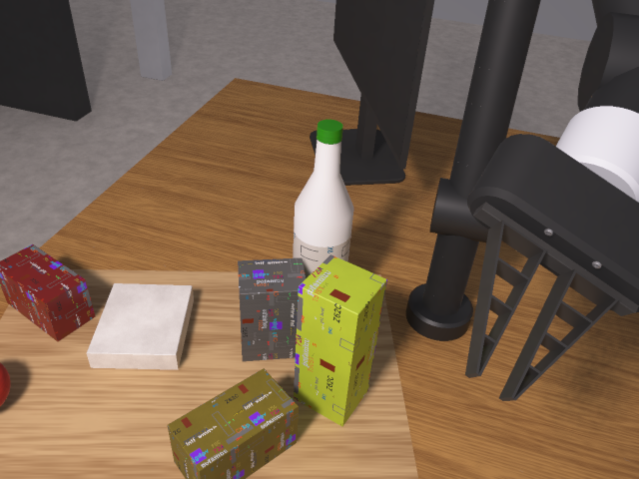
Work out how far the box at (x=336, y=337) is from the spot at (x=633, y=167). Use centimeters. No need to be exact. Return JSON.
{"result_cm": 35}
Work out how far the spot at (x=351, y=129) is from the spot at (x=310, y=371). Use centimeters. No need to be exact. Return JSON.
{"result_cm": 74}
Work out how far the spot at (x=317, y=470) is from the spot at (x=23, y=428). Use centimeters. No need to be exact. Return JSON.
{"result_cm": 35}
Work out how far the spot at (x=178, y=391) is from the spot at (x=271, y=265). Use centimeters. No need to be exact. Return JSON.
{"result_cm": 20}
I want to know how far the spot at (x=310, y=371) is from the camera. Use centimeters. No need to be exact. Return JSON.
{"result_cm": 67}
